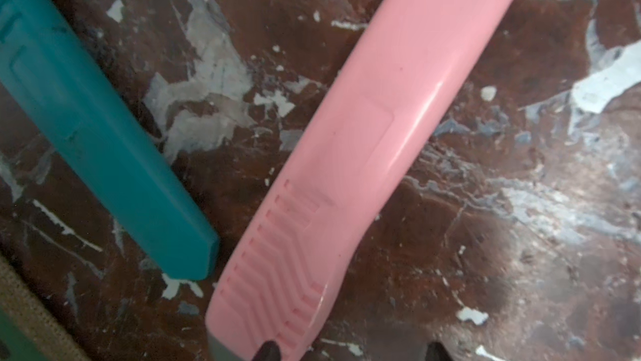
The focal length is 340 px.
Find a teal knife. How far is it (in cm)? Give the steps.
Location: (35, 80)
Endpoints: (13, 98), (80, 41)
Size in pixels = sqrt((80 - 13)^2 + (98 - 41)^2) = 88 px
True size: about 2.7 cm
Distance = focal length * true size / size in pixels = 340 * 2.7 / 88 = 10.4 cm
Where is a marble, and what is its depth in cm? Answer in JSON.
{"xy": [607, 236], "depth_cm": 9.2}
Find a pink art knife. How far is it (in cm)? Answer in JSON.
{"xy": [379, 122], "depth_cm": 8.6}
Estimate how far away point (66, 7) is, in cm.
10.9
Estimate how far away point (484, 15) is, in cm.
7.9
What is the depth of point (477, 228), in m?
0.098
